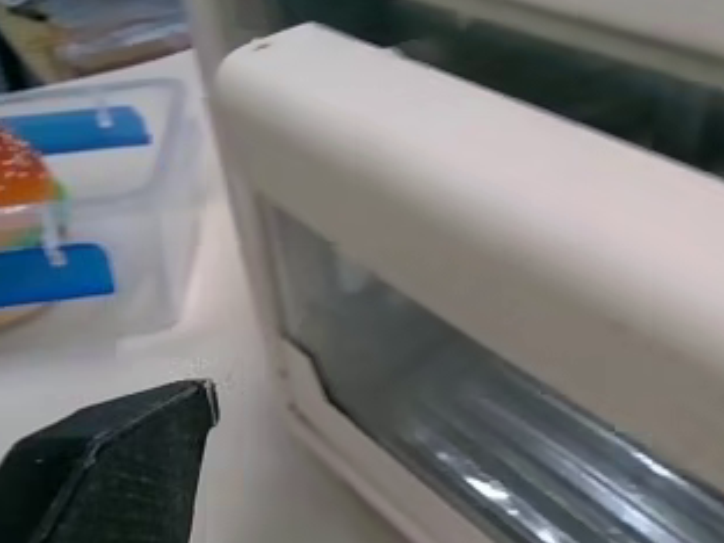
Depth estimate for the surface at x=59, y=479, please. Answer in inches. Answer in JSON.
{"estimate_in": 2.9}

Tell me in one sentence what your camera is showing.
A dark gripper finger is near a cream-coloured appliance-like object with a clear window, next to a clear plastic container with blue clips on a white surface.

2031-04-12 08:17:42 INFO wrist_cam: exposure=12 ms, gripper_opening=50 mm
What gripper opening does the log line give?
The log line gives a gripper opening of 50 mm.

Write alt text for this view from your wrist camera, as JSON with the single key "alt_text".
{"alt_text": "Blurry close-up of a pale boxy object with a see-through front panel, beside a clear plastic container with blue latches and a black gripper tip."}

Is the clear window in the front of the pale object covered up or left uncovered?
The window is uncovered, so you can see through it.

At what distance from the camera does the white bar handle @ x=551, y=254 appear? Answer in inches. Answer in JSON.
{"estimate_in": 4.1}

